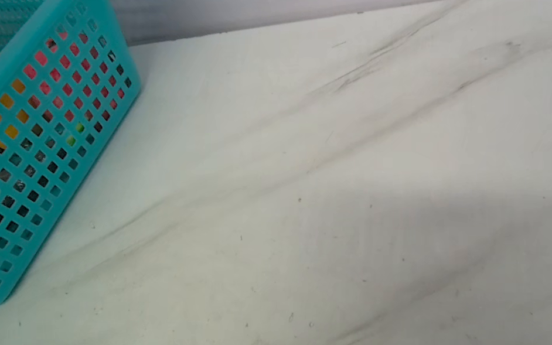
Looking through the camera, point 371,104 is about 0.25 metres away.
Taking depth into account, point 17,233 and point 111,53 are 0.13 metres apart.
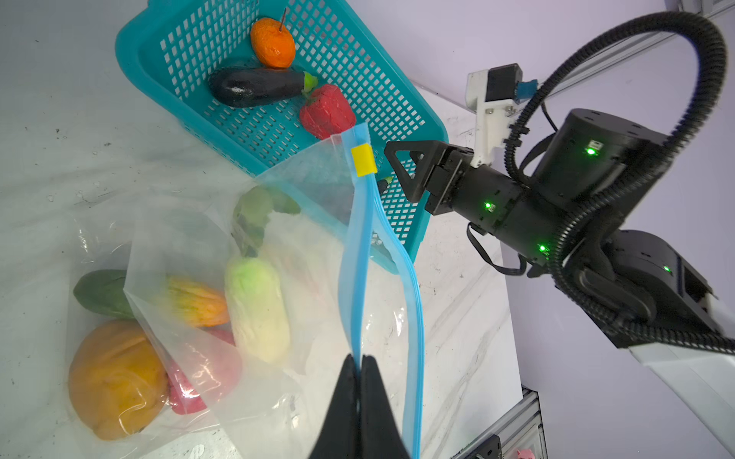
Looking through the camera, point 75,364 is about 0.20 metres away.
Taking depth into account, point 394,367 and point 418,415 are 0.27 metres apart.
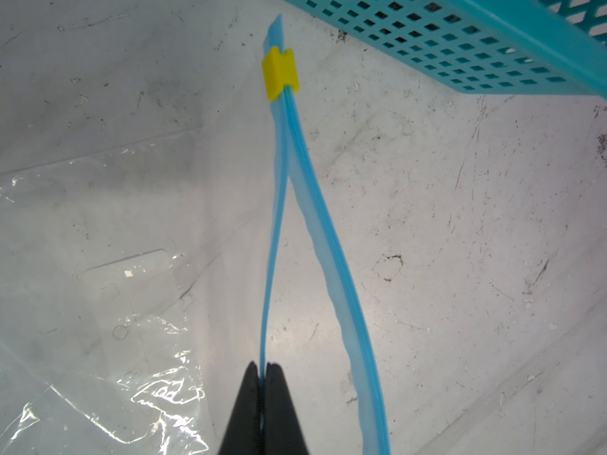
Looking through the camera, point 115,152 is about 0.16 metres away.
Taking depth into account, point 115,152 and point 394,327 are 0.23 metres apart.
